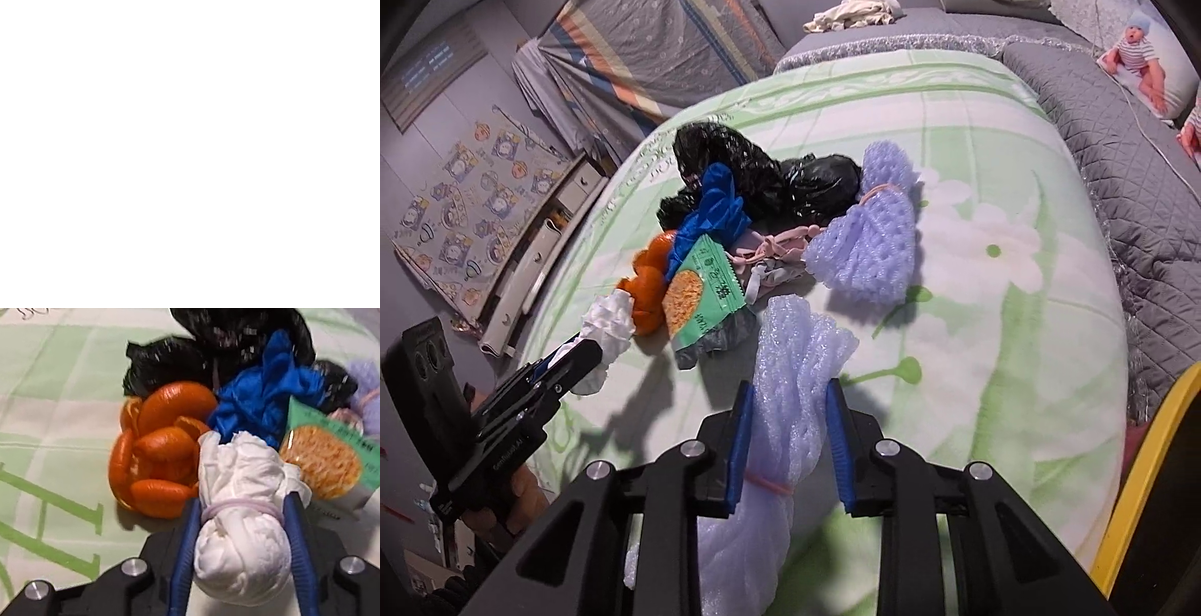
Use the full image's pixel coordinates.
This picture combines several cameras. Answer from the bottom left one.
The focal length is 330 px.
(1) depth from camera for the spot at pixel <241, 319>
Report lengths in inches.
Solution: Roughly 9.0 in.
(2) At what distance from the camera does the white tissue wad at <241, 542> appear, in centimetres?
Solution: Roughly 9.7 cm.
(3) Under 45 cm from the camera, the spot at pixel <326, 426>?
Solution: Yes.
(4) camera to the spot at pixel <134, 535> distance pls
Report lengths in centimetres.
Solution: Roughly 17.4 cm.
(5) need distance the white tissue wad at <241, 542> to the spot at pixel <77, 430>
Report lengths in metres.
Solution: Roughly 0.164 m.
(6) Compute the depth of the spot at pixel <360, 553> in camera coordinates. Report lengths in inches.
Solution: Roughly 7.0 in.
